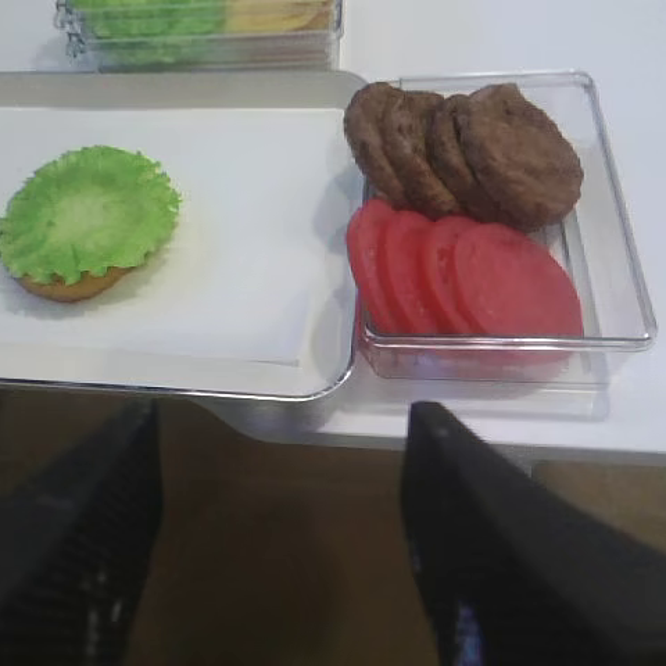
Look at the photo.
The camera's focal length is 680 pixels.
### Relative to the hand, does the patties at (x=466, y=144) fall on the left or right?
right

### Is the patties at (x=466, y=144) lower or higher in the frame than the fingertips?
higher

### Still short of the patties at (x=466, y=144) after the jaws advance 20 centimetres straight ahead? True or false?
true

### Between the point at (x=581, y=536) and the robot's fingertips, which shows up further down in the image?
the point at (x=581, y=536)

